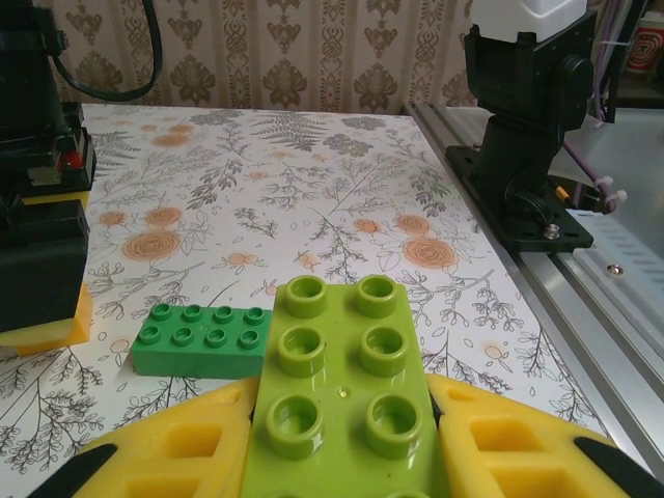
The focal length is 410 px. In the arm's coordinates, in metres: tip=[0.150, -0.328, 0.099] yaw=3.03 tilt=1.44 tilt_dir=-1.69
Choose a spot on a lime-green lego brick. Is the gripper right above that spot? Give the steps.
Lime-green lego brick: pixel (344, 425)
Where the gripper would land: (343, 397)
Gap right in the picture ≈ -0.001 m
Gap up in the picture ≈ -0.019 m
Picture right, in the arm's axes = (cos(yaw), sin(yaw)) = (cos(3.03), sin(3.03)) = (-0.994, 0.111)
Picture up, in the arm's axes = (-sin(yaw), cos(yaw)) = (-0.111, -0.994)
Move = gap right * picture right + gap up * picture up = -0.001 * (-0.994, 0.111) + (-0.019) * (-0.111, -0.994) = (0.003, 0.019) m
New position = tip + move = (0.150, -0.328) + (0.003, 0.019) = (0.153, -0.309) m
Length of the move = sqrt(0.003^2 + 0.019^2) = 0.019 m
Lined up (within 0.02 m)? 0.019 < 0.02, so yes
